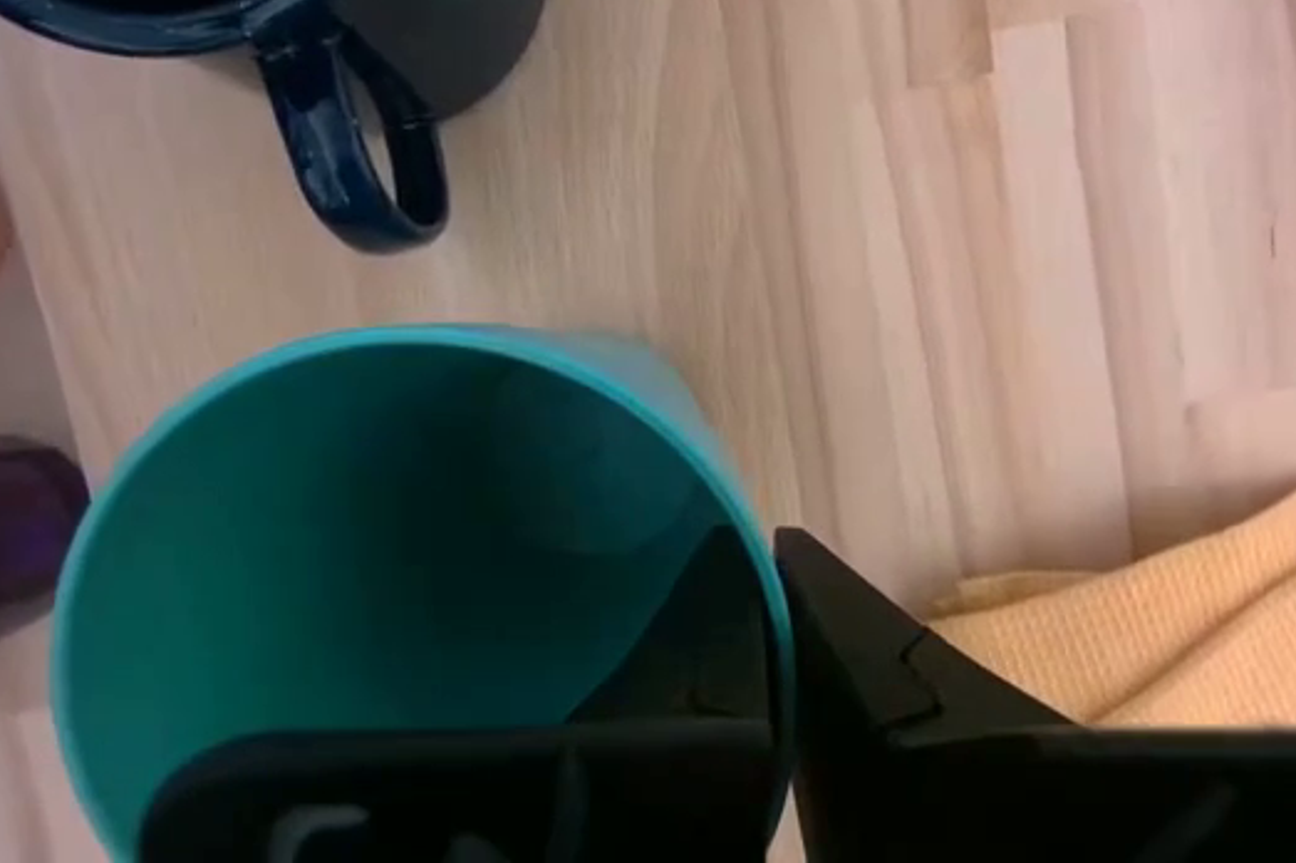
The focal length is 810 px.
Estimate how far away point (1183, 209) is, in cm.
24.8
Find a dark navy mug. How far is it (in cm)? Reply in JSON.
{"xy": [447, 21], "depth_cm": 16.6}
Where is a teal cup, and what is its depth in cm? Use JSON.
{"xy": [392, 536], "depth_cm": 15.0}
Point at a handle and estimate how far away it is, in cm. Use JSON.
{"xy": [380, 221], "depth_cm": 15.5}
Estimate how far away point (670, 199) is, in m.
0.249
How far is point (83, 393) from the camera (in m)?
0.232
